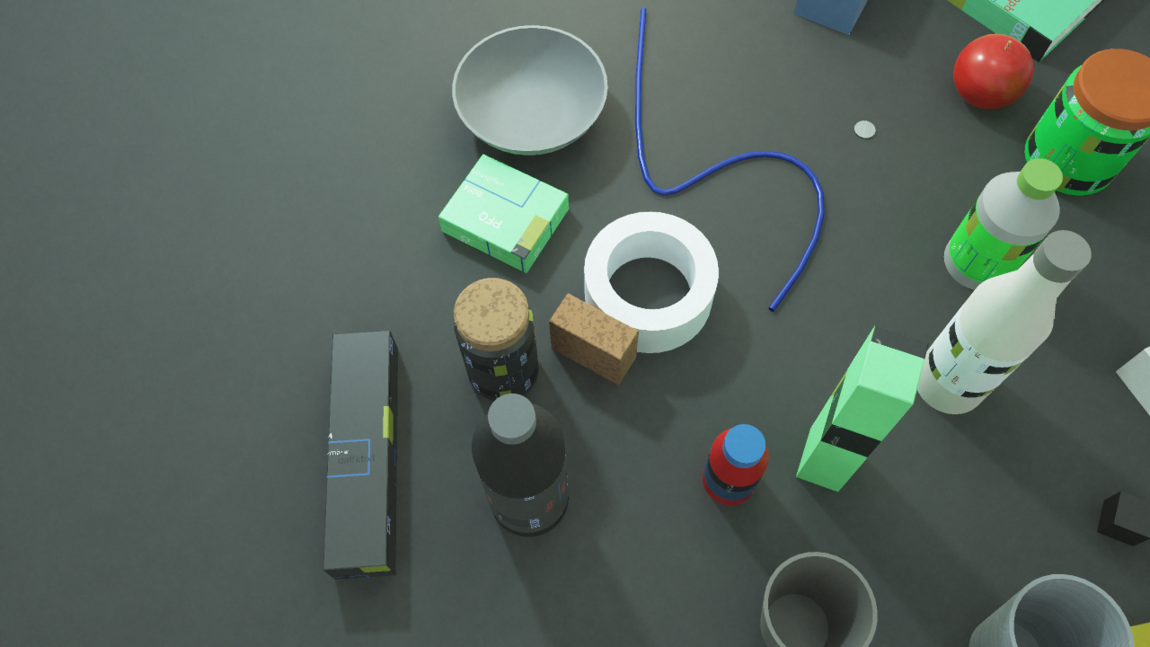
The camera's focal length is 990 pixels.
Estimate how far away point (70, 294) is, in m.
0.897
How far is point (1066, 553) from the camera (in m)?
0.786
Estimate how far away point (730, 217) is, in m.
0.920
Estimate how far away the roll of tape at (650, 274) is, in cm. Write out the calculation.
Physical span ≈ 12.0 cm
Endpoints: (603, 229), (703, 325)
Span in the image = √((703 − 603)² + (325 − 229)²) = 139 px
Depth = focal length × physical span / span in the image = 990 × 12.0 / 139 = 85.5 cm
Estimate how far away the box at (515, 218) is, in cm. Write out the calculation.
Physical span ≈ 9.7 cm
Endpoints: (458, 189), (551, 236)
Span in the image = √((551 − 458)² + (236 − 189)²) = 104 px
Depth = focal length × physical span / span in the image = 990 × 9.7 / 104 = 92.3 cm
